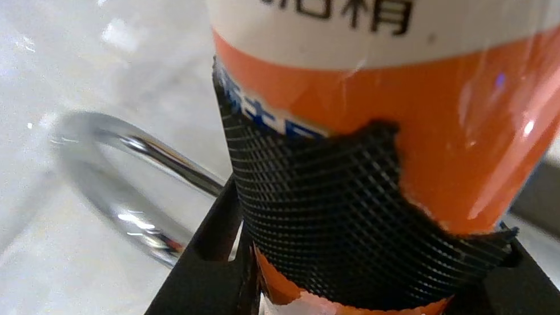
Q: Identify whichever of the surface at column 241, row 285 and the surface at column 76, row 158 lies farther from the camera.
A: The surface at column 76, row 158
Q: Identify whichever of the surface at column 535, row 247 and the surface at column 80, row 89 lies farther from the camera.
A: The surface at column 535, row 247
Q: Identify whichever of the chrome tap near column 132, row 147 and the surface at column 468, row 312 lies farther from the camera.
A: The chrome tap near column 132, row 147
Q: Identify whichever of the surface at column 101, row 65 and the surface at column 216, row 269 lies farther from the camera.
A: The surface at column 101, row 65
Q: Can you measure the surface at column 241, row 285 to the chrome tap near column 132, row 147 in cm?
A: 36.5 centimeters
